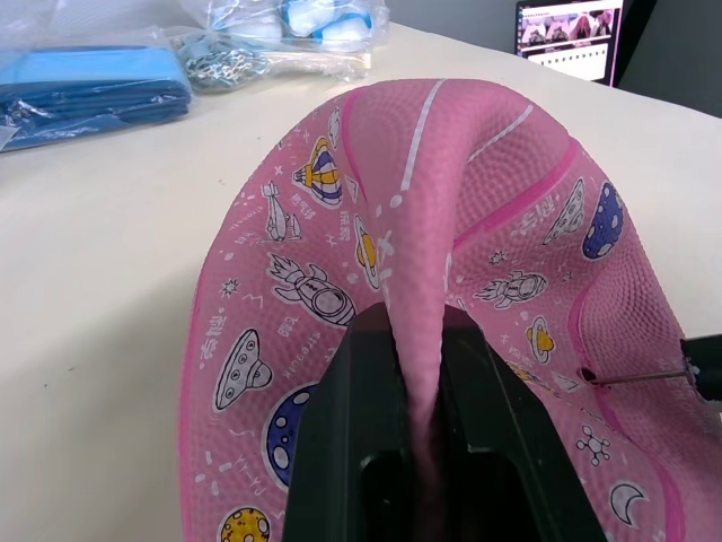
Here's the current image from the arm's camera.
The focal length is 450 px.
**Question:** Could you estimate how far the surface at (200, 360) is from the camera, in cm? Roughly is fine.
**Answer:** 11 cm.

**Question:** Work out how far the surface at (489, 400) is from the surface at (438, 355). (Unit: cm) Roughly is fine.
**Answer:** 1 cm.

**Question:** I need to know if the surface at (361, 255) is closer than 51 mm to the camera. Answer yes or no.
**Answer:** No.

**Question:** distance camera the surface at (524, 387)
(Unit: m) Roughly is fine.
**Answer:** 0.06 m.

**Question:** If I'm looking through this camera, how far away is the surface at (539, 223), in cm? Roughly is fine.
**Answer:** 11 cm.

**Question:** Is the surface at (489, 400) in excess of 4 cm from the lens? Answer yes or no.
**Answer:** Yes.

